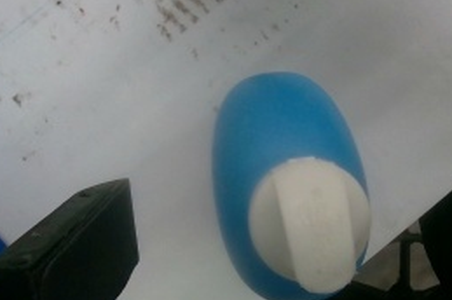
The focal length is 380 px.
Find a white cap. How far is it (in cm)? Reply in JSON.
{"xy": [309, 210], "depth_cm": 9.3}
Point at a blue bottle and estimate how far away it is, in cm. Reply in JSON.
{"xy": [288, 175], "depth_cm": 9.9}
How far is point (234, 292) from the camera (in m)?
0.291
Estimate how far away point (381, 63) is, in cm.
29.3
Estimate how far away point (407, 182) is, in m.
0.299
